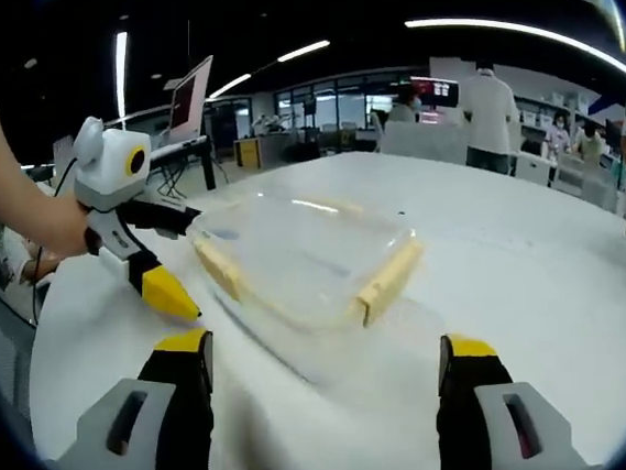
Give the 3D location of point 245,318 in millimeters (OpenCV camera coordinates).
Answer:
(-57, 71, 183)

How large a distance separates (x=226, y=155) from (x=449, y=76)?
17.964 feet

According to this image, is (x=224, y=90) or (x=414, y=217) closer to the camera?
(x=414, y=217)

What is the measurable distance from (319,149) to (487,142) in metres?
3.908

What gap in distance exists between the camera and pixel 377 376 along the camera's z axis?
0.125 meters

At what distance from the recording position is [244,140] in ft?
15.356

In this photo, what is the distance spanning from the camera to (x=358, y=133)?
4.492 meters

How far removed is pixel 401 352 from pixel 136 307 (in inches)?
10.13

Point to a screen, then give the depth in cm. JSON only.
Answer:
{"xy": [186, 99], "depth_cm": 58.0}

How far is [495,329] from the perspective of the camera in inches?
5.21

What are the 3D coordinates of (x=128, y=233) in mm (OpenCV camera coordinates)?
(-158, -1, 154)

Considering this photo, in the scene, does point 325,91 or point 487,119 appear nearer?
point 487,119

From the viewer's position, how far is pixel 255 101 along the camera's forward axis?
211.32 inches

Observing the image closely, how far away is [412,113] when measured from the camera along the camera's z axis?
199.1 centimetres

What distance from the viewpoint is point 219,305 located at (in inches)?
7.80

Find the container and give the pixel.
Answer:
(307, 248)

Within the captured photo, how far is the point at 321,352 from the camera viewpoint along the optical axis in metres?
0.148

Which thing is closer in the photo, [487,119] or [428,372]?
[428,372]

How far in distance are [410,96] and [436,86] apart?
0.638 m
